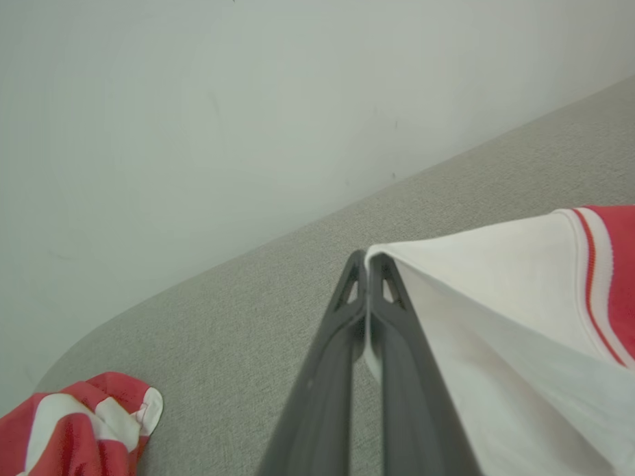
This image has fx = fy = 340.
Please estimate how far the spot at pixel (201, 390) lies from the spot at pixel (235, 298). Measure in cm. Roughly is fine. Around 9 centimeters.
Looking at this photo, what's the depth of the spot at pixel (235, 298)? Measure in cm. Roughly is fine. Around 31 centimeters.
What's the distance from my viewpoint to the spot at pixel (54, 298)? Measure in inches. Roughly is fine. Around 22 inches.
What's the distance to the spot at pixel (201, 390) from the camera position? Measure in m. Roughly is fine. Around 0.24 meters.
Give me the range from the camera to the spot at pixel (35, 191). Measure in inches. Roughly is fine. Around 19 inches.
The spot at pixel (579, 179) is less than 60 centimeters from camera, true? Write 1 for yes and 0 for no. 1
